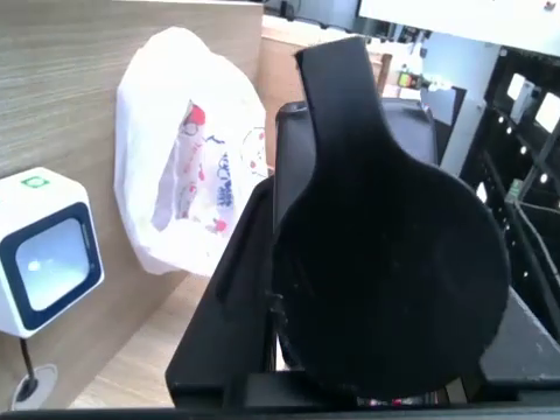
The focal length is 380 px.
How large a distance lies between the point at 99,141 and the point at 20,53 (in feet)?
0.41

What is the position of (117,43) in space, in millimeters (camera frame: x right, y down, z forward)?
(-170, -175, 412)

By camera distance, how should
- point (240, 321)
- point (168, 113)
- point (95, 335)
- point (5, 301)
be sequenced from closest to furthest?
point (240, 321) → point (5, 301) → point (168, 113) → point (95, 335)

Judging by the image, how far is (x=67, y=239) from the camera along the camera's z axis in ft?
1.13

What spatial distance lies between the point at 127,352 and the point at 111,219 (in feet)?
0.70

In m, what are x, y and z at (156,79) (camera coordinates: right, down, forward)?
(-0.128, -0.136, 0.409)

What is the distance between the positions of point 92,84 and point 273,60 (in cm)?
47.3

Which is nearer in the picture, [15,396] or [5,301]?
[5,301]

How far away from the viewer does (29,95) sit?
33.8cm

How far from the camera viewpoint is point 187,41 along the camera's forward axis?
1.452ft

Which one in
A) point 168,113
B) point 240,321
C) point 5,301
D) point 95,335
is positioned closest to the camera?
point 240,321

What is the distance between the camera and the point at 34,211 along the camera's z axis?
1.009 ft

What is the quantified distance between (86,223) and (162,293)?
0.33m

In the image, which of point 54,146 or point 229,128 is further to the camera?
point 229,128

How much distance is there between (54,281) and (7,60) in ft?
0.60

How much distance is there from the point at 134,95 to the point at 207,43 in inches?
7.94

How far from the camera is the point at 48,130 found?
1.200 feet

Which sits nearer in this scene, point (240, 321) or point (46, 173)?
point (240, 321)

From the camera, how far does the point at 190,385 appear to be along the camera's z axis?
0.07m

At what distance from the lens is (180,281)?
721 millimetres

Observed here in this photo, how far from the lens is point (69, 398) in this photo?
19.91 inches

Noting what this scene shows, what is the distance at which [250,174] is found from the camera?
1.768 ft

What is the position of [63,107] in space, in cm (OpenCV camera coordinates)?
(-20.3, -9.6, 37.3)
